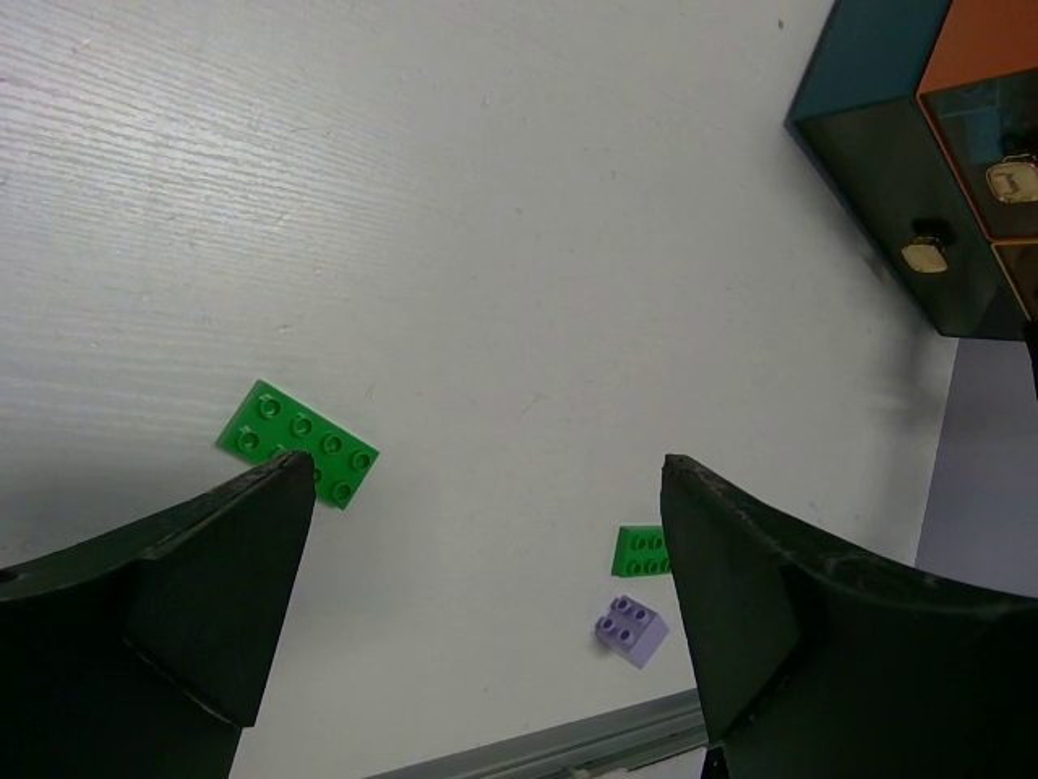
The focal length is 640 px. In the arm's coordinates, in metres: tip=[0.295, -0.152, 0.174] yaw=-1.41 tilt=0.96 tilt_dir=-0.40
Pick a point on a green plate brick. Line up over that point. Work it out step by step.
Green plate brick: at (271, 422)
Spot straight below the gripper: (283, 400)
Error right in the image ≈ -0.005 m
Error up in the image ≈ -0.009 m
Image right, in the arm's axes = (cos(yaw), sin(yaw)) = (cos(-1.41), sin(-1.41)) = (0.160, -0.987)
Image up, in the arm's axes = (-sin(yaw), cos(yaw)) = (0.987, 0.160)
Move = error right * image right + error up * image up = -0.005 * (0.160, -0.987) + (-0.009) * (0.987, 0.160) = (-0.010, 0.003) m
Goal = tip + move = (0.295, -0.152) + (-0.010, 0.003) = (0.285, -0.149) m
Length of the move = sqrt((-0.010)^2 + 0.003^2) = 0.010 m
Lined up before moving (within 0.02 m)? 0.010 < 0.02, so yes
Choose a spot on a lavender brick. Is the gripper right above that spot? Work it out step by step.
Lavender brick: at (633, 628)
Spot straight below the gripper: (283, 400)
Error right in the image ≈ 0.205 m
Error up in the image ≈ -0.158 m
Image right, in the arm's axes = (cos(yaw), sin(yaw)) = (cos(-1.41), sin(-1.41)) = (0.160, -0.987)
Image up, in the arm's axes = (-sin(yaw), cos(yaw)) = (0.987, 0.160)
Move = error right * image right + error up * image up = 0.205 * (0.160, -0.987) + (-0.158) * (0.987, 0.160) = (-0.123, -0.228) m
Goal = tip + move = (0.295, -0.152) + (-0.123, -0.228) = (0.172, -0.380) m
Length of the move = sqrt((-0.123)^2 + (-0.228)^2) = 0.259 m
Lined up (within 0.02 m)? 0.259 >= 0.02, so no
